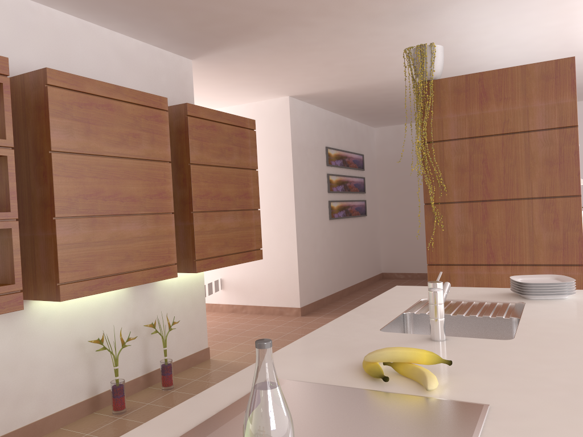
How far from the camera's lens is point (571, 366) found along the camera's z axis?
3.93ft

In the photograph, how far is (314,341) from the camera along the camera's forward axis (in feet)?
5.07

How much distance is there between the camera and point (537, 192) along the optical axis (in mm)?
3004

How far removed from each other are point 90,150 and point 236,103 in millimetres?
3334

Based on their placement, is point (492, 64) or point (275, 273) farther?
point (275, 273)

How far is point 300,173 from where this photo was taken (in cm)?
587

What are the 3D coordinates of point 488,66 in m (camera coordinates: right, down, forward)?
(1.92, -1.47, 4.90)

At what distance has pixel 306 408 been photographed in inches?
39.9

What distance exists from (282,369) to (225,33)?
293 cm

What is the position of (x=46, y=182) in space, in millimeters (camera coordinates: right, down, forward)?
(-1260, -183, 2601)

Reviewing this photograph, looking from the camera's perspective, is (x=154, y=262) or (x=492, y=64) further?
(x=492, y=64)

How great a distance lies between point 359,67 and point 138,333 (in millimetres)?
3019

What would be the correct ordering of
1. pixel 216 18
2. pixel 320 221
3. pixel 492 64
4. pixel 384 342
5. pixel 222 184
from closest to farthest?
1. pixel 384 342
2. pixel 216 18
3. pixel 222 184
4. pixel 492 64
5. pixel 320 221

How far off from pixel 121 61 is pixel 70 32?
1.37 feet

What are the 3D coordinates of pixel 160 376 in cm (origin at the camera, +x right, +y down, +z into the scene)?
(-91, 111, 353)

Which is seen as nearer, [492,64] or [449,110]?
[449,110]

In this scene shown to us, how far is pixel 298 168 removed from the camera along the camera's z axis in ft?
19.1

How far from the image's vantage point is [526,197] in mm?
3032

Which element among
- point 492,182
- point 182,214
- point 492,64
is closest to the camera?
point 492,182

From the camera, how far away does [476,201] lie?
125 inches

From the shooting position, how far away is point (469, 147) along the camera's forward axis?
3.17 metres

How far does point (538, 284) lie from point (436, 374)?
1022 millimetres

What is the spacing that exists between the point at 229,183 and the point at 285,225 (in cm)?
191
